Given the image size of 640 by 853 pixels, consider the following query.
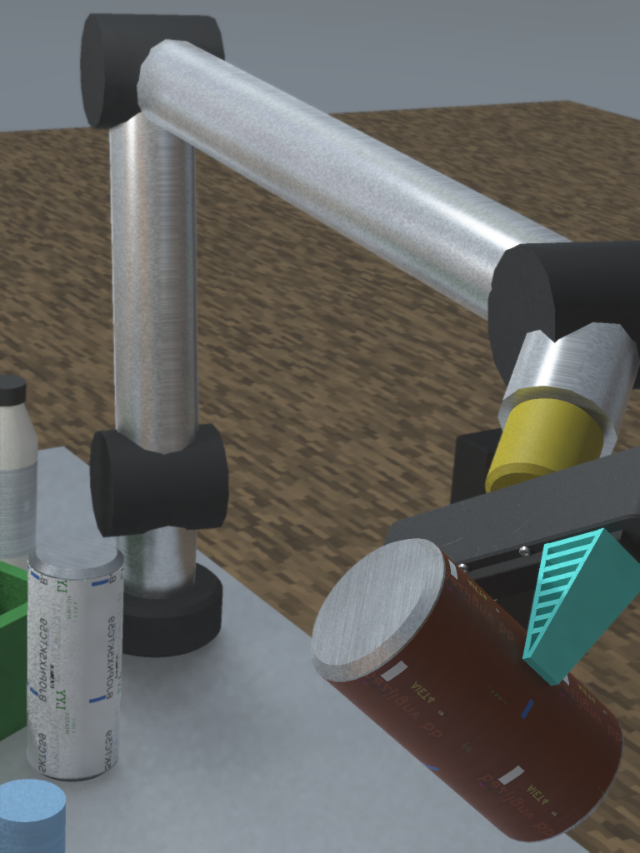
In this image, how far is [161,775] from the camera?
100.8 cm

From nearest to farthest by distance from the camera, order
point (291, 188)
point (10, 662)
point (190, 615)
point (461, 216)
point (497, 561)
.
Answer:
point (497, 561), point (461, 216), point (291, 188), point (10, 662), point (190, 615)

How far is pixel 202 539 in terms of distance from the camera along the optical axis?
9.384ft

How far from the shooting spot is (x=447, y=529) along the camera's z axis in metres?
0.753

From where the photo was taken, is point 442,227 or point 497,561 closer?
point 497,561

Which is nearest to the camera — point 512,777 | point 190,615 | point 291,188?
point 512,777

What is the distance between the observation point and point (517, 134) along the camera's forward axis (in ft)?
20.912

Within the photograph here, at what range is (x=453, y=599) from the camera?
0.645 m

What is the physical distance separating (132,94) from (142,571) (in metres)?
0.306

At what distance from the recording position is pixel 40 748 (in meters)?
0.990

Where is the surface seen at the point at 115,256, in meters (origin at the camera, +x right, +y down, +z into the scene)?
(-0.129, -0.108, 1.102)

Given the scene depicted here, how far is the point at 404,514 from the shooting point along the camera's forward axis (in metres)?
3.011

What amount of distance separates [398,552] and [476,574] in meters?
0.066

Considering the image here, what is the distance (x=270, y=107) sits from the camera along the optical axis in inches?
38.32

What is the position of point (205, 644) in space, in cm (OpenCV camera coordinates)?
(-7.6, 14.4, 115.4)

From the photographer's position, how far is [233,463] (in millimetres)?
3181

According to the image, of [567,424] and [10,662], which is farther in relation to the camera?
[10,662]

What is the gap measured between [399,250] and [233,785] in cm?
33.2

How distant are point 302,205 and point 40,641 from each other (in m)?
0.281

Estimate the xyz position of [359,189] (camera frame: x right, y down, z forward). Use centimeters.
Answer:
(2.0, -12.2, 90.2)

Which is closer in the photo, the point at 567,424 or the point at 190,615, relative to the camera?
the point at 567,424

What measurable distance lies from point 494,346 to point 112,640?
0.959ft

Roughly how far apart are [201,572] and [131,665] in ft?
0.293
